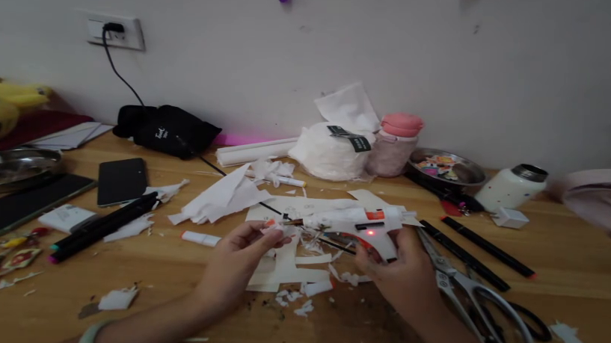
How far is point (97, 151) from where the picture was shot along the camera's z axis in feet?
1.642

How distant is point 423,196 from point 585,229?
1.017ft

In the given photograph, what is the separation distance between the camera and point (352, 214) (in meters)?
0.247

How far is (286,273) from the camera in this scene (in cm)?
31.7

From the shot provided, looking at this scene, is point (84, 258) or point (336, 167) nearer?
point (84, 258)

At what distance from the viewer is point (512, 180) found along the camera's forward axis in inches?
17.74

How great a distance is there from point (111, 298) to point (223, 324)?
12.8 centimetres

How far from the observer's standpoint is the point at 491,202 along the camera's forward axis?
48.2 cm

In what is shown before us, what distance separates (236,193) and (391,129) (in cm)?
34.6

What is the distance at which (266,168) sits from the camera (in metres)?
0.498

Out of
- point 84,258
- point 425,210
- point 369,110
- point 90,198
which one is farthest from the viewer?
point 369,110

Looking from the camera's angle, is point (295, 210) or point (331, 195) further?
point (331, 195)

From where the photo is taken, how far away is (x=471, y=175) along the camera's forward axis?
23.08 inches

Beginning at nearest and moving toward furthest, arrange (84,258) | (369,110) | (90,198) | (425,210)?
(84,258) < (90,198) < (425,210) < (369,110)

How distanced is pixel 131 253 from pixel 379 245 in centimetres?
31.8

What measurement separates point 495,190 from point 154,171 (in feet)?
2.197

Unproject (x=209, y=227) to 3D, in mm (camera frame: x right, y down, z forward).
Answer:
(-149, 113, 370)

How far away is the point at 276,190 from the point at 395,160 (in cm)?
27.1

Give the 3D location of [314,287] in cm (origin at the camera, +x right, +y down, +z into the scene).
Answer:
(1.1, 18.8, 30.3)

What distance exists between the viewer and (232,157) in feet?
1.665

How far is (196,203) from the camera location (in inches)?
14.95

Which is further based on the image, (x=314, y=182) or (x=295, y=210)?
(x=314, y=182)

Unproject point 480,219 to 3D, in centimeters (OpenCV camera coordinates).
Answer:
(34.1, 12.3, 47.6)
